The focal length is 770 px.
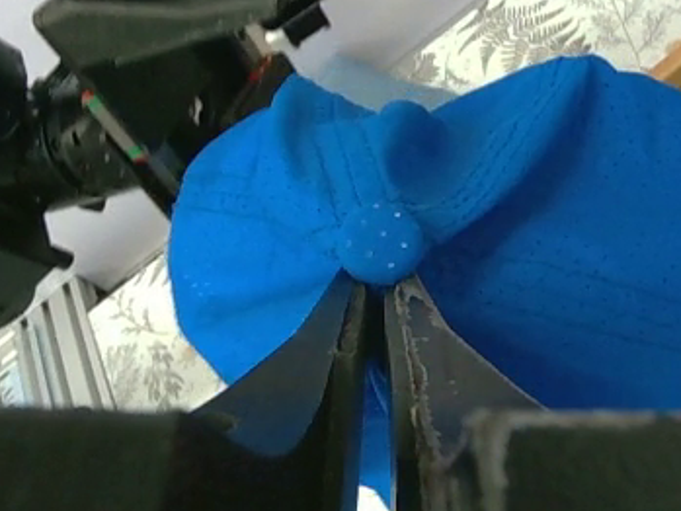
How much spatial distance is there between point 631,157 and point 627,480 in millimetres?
151

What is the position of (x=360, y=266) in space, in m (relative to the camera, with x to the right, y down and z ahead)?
(0.004, 0.002, 0.135)

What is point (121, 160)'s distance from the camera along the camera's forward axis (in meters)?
0.30

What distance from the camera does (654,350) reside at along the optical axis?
0.16 metres

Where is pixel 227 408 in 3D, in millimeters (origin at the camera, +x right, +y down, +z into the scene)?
(-11, 16, 81)

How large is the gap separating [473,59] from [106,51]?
1.768 ft

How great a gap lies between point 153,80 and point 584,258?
17.8 cm

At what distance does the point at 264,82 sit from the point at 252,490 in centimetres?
29.8

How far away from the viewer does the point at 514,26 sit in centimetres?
71.8

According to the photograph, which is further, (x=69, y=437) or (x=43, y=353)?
(x=43, y=353)

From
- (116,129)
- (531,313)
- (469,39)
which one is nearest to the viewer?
(531,313)

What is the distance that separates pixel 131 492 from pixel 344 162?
0.12m

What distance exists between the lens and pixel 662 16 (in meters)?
0.65

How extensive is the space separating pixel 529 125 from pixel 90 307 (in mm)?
737

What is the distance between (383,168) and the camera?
149mm

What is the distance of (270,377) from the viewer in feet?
0.30

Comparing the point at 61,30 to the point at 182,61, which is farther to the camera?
the point at 182,61

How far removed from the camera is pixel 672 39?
0.63 meters

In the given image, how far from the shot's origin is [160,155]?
28.5 centimetres

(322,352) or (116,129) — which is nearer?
(322,352)

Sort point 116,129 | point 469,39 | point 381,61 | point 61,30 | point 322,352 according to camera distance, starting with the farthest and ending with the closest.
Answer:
point 381,61 → point 469,39 → point 116,129 → point 61,30 → point 322,352

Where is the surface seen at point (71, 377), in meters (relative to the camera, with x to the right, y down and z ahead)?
(-0.264, 0.118, 0.778)

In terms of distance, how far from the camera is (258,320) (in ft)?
0.52
